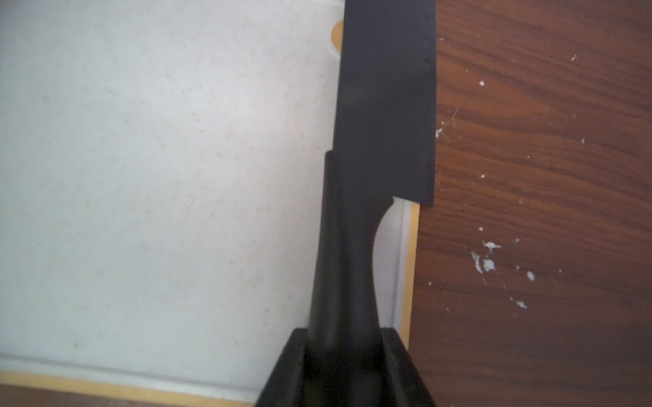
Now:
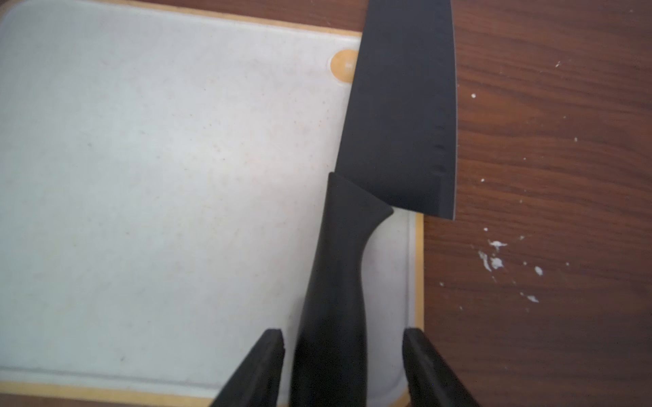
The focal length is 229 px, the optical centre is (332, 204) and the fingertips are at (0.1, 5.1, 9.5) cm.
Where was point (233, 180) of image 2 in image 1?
[212, 155]
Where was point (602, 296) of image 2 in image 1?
[592, 307]
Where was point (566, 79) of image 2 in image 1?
[581, 75]
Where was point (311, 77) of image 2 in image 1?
[309, 46]
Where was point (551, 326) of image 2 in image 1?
[537, 334]
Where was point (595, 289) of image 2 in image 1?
[586, 300]
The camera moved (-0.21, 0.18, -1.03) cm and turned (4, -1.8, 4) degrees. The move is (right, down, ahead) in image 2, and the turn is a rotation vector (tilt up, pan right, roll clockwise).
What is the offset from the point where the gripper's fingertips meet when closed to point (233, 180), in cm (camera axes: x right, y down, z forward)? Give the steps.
Match in image 1: (212, 155)
Lens distortion: small
Without the rotation = (212, 155) rotated by (-4, 1.8, -4) degrees = (220, 180)
Shift in x = 220 - 233 = -13 px
Pixels from centre = 220 - 332 = -112 px
Depth = (focal length * move right - pixels from centre * move ahead) / shift = (229 * (-0.21) - (-112) * (-1.03)) / (-13) = (-48.09 - 115.36) / (-13) = -163.45 / (-13) = 12.6 cm
Right of the camera = (x - centre x) * depth / focal length = (233 - 332) * 12.6 / 229 = -5.4 cm
Down from the camera = (y - centre y) * depth / focal length = (180 - 204) * 12.6 / 229 = -1.3 cm
Offset = (right, down, depth) - fingertips = (-5.4, -1.3, 12.6) - (0.1, 5.1, 9.5) = (-5.5, -6.4, 3.1) cm
If I closed now, would that point be between the fingertips? no
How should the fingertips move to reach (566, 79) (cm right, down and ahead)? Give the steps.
Match in image 1: (581, 75)
Lens distortion: small
Without the rotation = (581, 75) rotated by (-4, 1.8, -4) degrees = (578, 74)
Shift in x = 578 - 566 = 12 px
Pixels from centre = 578 - 332 = 246 px
Depth = (focal length * move right - pixels from centre * move ahead) / shift = (229 * (-0.21) - 246 * (-1.03)) / 12 = (-48.09 - (-253.38)) / 12 = 205.29 / 12 = 17.1 cm
Right of the camera: about 17.6 cm
Down from the camera: about -8.8 cm
Offset = (right, down, depth) - fingertips = (17.6, -8.8, 17.1) - (0.1, 5.1, 9.5) = (17.5, -13.9, 7.6) cm
If I closed now, would that point be between the fingertips? no
